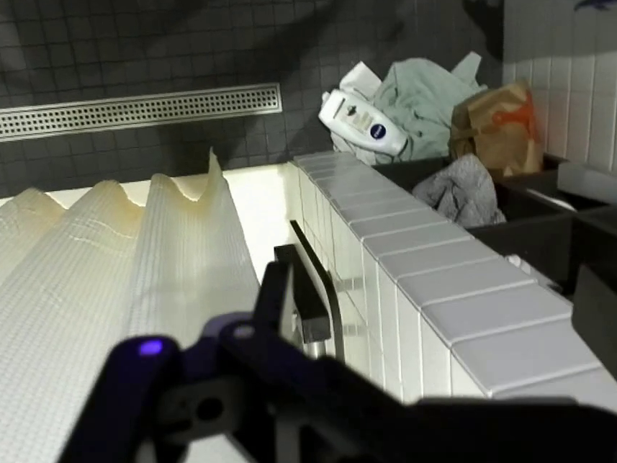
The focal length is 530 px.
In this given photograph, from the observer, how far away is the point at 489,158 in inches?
50.32

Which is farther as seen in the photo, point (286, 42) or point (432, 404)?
point (286, 42)

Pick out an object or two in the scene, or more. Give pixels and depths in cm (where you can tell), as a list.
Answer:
- curtain (71, 313): 72.7 cm
- black-edged fixture (308, 293)
- bag (502, 127): 125.8 cm

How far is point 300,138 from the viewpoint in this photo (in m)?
1.600

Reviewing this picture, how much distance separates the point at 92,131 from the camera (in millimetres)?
1512

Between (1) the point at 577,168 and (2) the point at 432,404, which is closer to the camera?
(2) the point at 432,404

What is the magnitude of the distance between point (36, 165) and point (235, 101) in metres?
0.579

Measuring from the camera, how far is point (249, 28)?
58.34 inches

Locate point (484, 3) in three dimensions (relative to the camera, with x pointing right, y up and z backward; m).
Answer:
(0.508, 0.660, -1.497)

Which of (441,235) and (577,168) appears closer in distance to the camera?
(441,235)

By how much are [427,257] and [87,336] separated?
444 mm

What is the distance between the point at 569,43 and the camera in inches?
46.13

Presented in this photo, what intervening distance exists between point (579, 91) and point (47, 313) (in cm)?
112.9

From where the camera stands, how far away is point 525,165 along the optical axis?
125.3 cm

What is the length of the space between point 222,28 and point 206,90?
17.4cm

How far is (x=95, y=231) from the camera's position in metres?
1.109

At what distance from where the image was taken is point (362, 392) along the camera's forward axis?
0.090 metres

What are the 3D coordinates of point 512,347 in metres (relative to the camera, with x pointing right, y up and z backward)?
(0.186, -0.105, -0.471)
